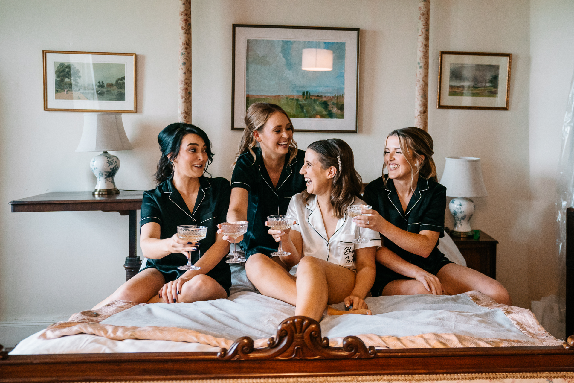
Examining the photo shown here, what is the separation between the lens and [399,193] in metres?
2.46

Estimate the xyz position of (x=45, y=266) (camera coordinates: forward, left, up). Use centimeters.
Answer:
(334, 185, -57)

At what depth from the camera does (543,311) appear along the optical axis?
3.20 meters

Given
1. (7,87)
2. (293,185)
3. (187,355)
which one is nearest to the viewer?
(187,355)

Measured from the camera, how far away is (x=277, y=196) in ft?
8.41

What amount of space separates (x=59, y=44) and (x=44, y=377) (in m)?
2.70

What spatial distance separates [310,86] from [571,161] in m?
1.87

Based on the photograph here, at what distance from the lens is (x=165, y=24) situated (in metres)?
3.25

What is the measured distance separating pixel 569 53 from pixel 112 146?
3.24 m

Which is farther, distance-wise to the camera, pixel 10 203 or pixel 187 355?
pixel 10 203

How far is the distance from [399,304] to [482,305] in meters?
0.37

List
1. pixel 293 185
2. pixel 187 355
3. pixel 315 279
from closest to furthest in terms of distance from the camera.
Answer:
pixel 187 355 < pixel 315 279 < pixel 293 185

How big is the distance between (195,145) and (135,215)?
99 centimetres

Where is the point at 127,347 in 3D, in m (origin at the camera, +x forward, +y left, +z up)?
(1.41, 0.52, -0.51)

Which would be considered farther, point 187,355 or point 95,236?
point 95,236

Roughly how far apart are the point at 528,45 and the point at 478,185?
4.19 ft

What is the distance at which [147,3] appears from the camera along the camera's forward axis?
3.23 metres

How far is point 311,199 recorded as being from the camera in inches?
93.3

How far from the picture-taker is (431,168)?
2459 mm

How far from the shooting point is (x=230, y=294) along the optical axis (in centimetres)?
226

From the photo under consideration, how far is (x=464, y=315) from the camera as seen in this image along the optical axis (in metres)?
1.74

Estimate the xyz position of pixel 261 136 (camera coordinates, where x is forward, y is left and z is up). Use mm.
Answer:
(2576, 149, 323)
